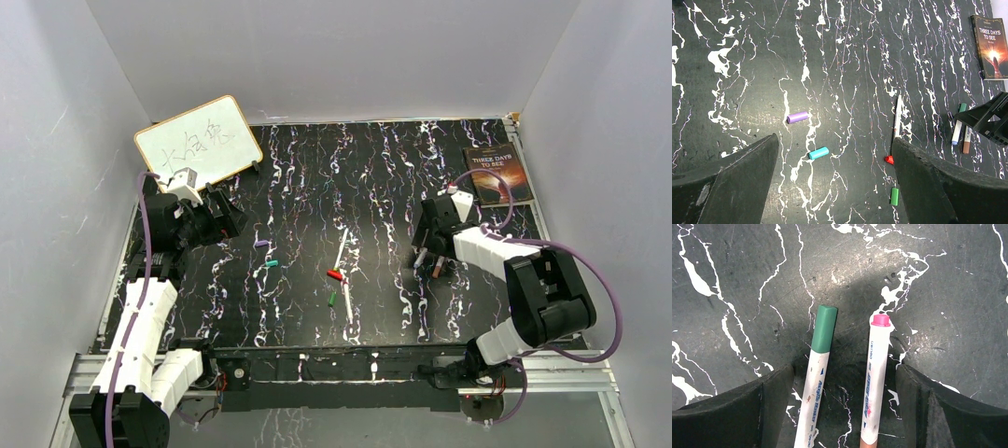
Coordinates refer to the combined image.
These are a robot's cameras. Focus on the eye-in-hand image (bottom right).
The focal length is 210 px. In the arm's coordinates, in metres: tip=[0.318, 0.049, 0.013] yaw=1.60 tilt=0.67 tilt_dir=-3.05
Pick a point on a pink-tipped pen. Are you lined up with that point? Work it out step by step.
Pink-tipped pen: pixel (874, 381)
Where the gripper would land if lowered straight down: (844, 367)
Offset right in the image ≈ 0.021 m
Offset up in the image ≈ -0.007 m
Image right, in the arm's axes = (cos(yaw), sin(yaw)) = (cos(1.60), sin(1.60)) = (-0.029, 1.000)
Image up, in the arm's axes = (-sin(yaw), cos(yaw)) = (-1.000, -0.029)
Move = offset right * image right + offset up * image up = 0.021 * (-0.029, 1.000) + (-0.007) * (-1.000, -0.029) = (0.006, 0.021) m
Goal = tip + move = (0.318, 0.049) + (0.006, 0.021) = (0.324, 0.070) m
Length of the move = sqrt(0.006^2 + 0.021^2) = 0.022 m
Lined up (within 0.02 m)? 0.022 >= 0.02, so no
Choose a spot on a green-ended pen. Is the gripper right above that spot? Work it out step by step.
Green-ended pen: pixel (816, 376)
Where the gripper would land if lowered straight down: (844, 367)
Offset right in the image ≈ -0.018 m
Offset up in the image ≈ -0.003 m
Image right, in the arm's axes = (cos(yaw), sin(yaw)) = (cos(1.60), sin(1.60)) = (-0.029, 1.000)
Image up, in the arm's axes = (-sin(yaw), cos(yaw)) = (-1.000, -0.029)
Move = offset right * image right + offset up * image up = -0.018 * (-0.029, 1.000) + (-0.003) * (-1.000, -0.029) = (0.004, -0.018) m
Goal = tip + move = (0.318, 0.049) + (0.004, -0.018) = (0.322, 0.031) m
Length of the move = sqrt(0.004^2 + (-0.018)^2) = 0.018 m
Lined up (within 0.02 m)? 0.018 < 0.02, so yes
